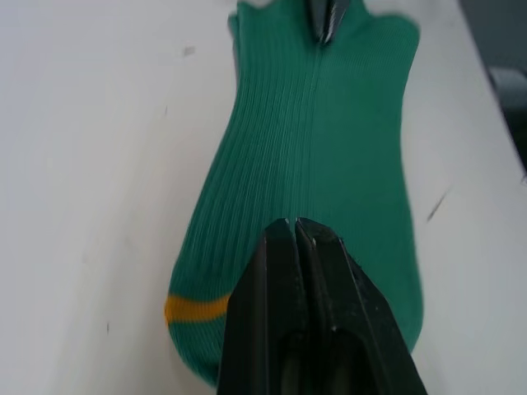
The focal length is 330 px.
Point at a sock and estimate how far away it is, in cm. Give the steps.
Position in the image: (310, 148)
Opposite edges: (201, 193), (405, 190)
Size in pixels = sqrt((405 - 201)**2 + (193 - 190)**2) = 204 px
True size ~ 8.4 cm
Distance from the camera = focal length * true size / size in pixels = 330 * 8.4 / 204 = 13.6 cm
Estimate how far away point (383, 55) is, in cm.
16.9
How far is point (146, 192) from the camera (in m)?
0.138
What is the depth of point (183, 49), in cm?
18.3
